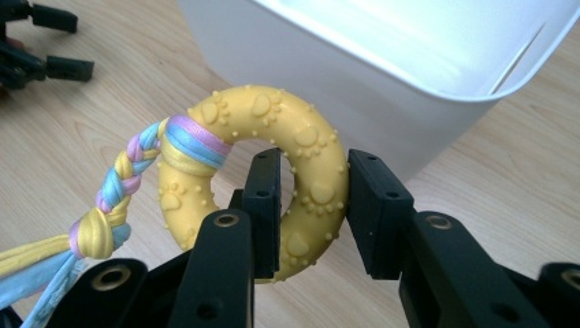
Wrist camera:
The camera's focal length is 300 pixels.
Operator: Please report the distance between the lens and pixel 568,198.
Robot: 25 cm.
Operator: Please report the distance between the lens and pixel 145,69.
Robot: 33 cm.
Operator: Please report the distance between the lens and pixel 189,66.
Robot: 33 cm.
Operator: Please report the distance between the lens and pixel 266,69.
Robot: 21 cm.
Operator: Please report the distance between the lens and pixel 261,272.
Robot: 8 cm.
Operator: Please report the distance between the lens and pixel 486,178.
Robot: 26 cm.
